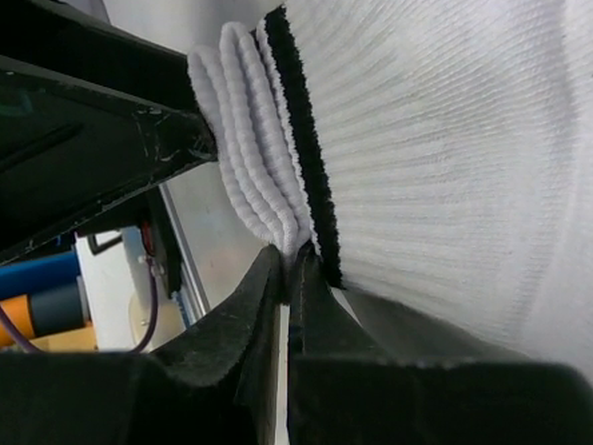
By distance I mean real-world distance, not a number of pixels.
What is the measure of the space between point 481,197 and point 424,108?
0.019 meters

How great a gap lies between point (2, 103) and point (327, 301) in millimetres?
104

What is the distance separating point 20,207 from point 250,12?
0.298ft

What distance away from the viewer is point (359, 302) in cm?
13.2

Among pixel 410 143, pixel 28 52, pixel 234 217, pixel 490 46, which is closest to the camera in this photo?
pixel 490 46

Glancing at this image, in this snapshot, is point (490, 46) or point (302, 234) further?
point (302, 234)

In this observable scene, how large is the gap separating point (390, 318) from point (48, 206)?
104 mm

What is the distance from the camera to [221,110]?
0.144 meters

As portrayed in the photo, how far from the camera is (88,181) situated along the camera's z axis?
0.151 m

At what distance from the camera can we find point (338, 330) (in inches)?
3.47

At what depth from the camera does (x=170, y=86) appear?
17.4 cm

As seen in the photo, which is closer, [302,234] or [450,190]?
[450,190]

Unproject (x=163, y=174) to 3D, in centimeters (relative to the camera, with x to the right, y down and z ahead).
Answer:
(-3.7, -1.4, 14.8)

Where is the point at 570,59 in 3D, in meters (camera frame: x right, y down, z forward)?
(0.034, -0.020, 0.063)

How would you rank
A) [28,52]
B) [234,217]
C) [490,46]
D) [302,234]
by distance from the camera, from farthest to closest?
[234,217]
[28,52]
[302,234]
[490,46]

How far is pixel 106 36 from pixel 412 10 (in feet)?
0.405

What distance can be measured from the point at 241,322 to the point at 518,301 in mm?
46

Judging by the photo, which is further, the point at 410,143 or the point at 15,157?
the point at 15,157

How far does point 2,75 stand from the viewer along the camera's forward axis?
0.134 meters

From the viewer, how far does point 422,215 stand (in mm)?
98

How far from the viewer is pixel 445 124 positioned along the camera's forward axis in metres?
0.087

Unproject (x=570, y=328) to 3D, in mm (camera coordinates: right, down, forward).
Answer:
(39, 15, 74)

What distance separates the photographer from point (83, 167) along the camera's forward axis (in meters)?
0.149
